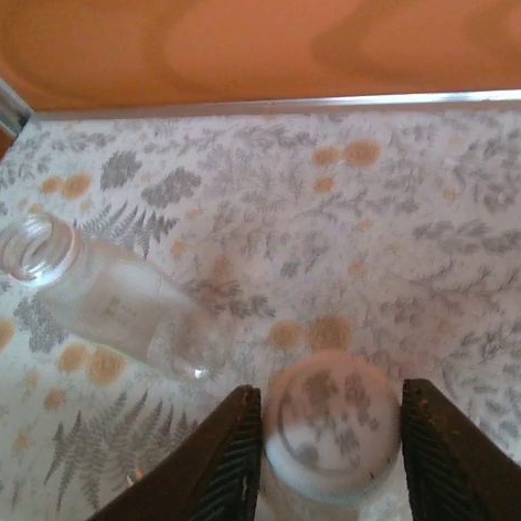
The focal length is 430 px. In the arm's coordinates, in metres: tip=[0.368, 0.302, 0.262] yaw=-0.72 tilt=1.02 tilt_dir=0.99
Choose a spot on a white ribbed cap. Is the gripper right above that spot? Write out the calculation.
White ribbed cap: at (332, 411)
Where the gripper would land: (331, 404)
Offset right in the picture ≈ 0.001 m
Offset up in the picture ≈ -0.002 m
Picture right, in the arm's axes = (cos(yaw), sin(yaw)) = (cos(-0.72), sin(-0.72)) = (0.752, -0.659)
Picture up, in the arm's axes = (-sin(yaw), cos(yaw)) = (0.659, 0.752)
Move = offset right × picture right + offset up × picture up = 0.001 × (0.752, -0.659) + (-0.002) × (0.659, 0.752) = (-0.001, -0.002) m
New position = tip + move = (0.368, 0.302) + (-0.001, -0.002) = (0.367, 0.300) m
Distance to move = √((-0.001)² + (-0.002)²) = 0.002 m
Lined up (within 0.02 m)? 0.002 < 0.02, so yes
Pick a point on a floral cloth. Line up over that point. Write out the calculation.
Floral cloth: at (481, 253)
Where the gripper would land: (331, 404)
Offset right in the picture ≈ 0.084 m
Offset up in the picture ≈ 0.177 m
Picture right, in the arm's axes = (cos(yaw), sin(yaw)) = (cos(-0.72), sin(-0.72)) = (0.752, -0.659)
Picture up, in the arm's axes = (-sin(yaw), cos(yaw)) = (0.659, 0.752)
Move = offset right × picture right + offset up × picture up = 0.084 × (0.752, -0.659) + 0.177 × (0.659, 0.752) = (0.180, 0.078) m
New position = tip + move = (0.368, 0.302) + (0.180, 0.078) = (0.548, 0.380) m
Distance to move = √(0.180² + 0.078²) = 0.196 m
Lined up to begin with (within 0.02 m)? 0.196 ≥ 0.02, so no
